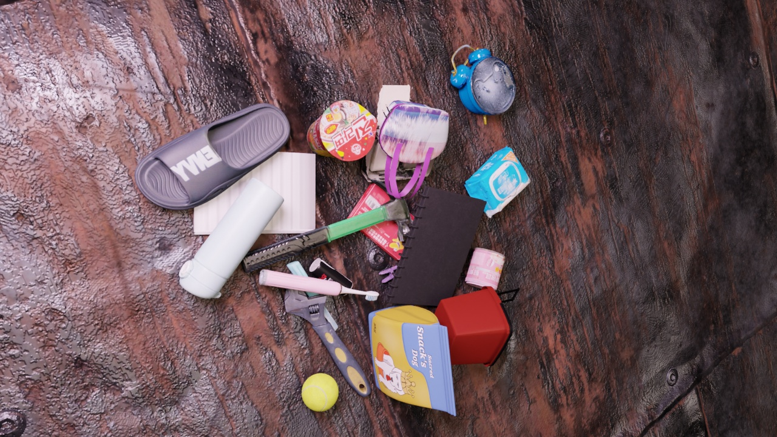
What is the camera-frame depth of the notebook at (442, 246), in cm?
107.8
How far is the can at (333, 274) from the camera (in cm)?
101.5
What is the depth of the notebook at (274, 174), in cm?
95.8
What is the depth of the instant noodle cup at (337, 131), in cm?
96.8
